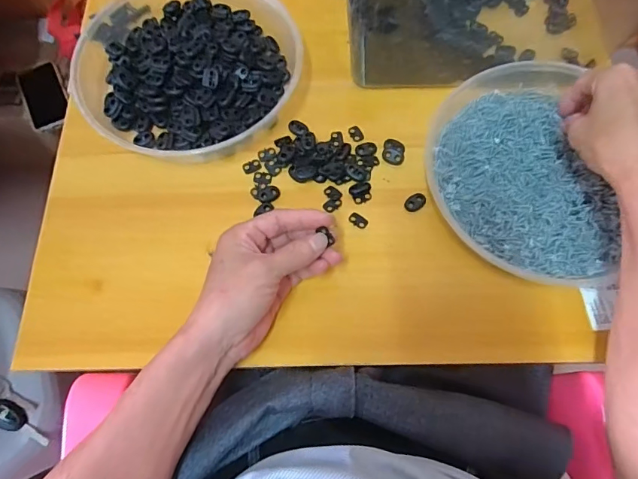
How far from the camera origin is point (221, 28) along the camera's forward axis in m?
0.49

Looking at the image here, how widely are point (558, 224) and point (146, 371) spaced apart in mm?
375

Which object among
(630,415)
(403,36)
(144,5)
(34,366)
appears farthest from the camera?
(144,5)

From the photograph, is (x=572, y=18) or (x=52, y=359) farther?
(x=572, y=18)

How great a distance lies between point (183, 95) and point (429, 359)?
1.171 feet

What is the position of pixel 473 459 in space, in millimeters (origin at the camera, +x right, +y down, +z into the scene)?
(125, 178, 346)

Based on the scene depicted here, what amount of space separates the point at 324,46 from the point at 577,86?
0.26 meters

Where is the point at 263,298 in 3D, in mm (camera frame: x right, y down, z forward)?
(-42, 46, 333)

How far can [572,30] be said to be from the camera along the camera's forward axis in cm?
51.5

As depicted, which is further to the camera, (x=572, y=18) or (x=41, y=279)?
(x=572, y=18)

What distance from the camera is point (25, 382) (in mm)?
563

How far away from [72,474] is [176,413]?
7.6 cm

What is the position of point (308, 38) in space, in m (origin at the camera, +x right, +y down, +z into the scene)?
(-0.012, -0.228, 0.518)

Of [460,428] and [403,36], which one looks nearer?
[460,428]

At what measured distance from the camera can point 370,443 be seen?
337 mm

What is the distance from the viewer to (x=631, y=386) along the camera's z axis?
31.5 cm

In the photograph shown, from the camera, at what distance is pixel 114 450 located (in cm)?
29.7

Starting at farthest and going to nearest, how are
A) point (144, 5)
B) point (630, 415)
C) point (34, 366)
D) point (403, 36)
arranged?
1. point (144, 5)
2. point (403, 36)
3. point (34, 366)
4. point (630, 415)

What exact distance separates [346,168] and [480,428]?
0.26 metres

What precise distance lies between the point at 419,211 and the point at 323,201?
0.09 m

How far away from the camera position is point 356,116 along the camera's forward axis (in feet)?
1.56

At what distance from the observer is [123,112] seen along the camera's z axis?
0.47 meters

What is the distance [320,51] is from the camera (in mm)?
512
